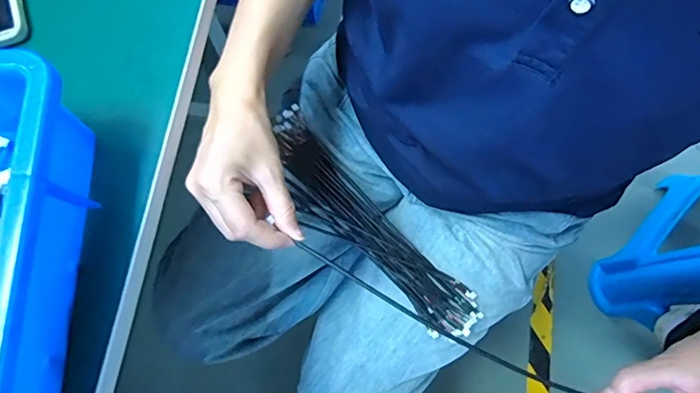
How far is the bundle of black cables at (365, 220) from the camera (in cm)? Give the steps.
Endpoints: (272, 126), (468, 335)
Actual size ≈ 29.0 cm
Apparent size = √((468 − 272)² + (335 − 126)²) = 287 px
Focal length ≈ 480 px
Distance = focal length × actual size / apparent size = 480 × 29.0 / 287 = 48.5 cm
